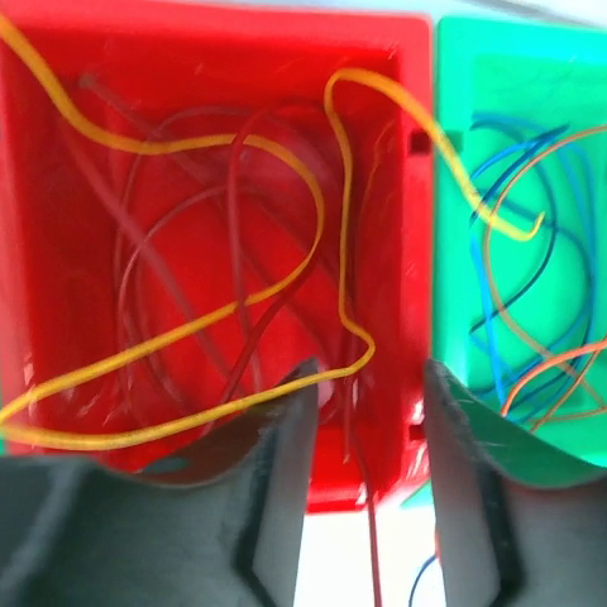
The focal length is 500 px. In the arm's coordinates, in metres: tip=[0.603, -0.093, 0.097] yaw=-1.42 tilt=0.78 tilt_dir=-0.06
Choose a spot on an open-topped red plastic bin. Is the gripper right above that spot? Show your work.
Open-topped red plastic bin: at (138, 63)
Going straight down, the gripper lands at: (338, 327)
Offset right in the image ≈ -0.065 m
Offset up in the image ≈ 0.091 m
Image right, in the arm's axes = (cos(yaw), sin(yaw)) = (cos(-1.42), sin(-1.42)) = (0.150, -0.989)
Image up, in the arm's axes = (-sin(yaw), cos(yaw)) = (0.989, 0.150)
Move = offset right * image right + offset up * image up = -0.065 * (0.150, -0.989) + 0.091 * (0.989, 0.150) = (0.080, 0.078) m
Goal = tip + move = (0.603, -0.093) + (0.080, 0.078) = (0.683, -0.015) m
Distance to move = sqrt(0.080^2 + 0.078^2) = 0.112 m
Lined up (within 0.02 m)? 0.112 >= 0.02, so no
